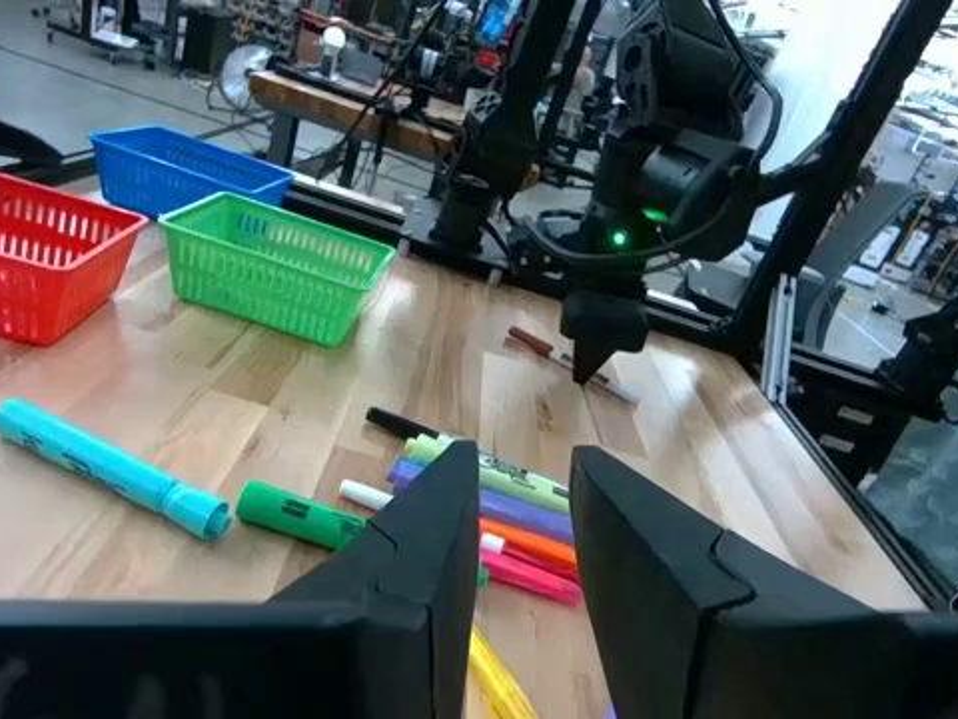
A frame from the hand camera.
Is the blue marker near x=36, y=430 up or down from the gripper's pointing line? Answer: You'd move down.
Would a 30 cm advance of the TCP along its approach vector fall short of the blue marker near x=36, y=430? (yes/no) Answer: No
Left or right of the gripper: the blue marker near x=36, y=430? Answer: Should be left.
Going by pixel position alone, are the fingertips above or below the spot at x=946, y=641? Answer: The fingertips appear above the spot at x=946, y=641 in the picture.
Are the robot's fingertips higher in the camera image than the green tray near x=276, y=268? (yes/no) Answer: No.
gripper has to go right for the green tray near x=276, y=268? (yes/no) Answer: No
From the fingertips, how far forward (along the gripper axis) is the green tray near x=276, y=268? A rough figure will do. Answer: About 14 in, forward only.
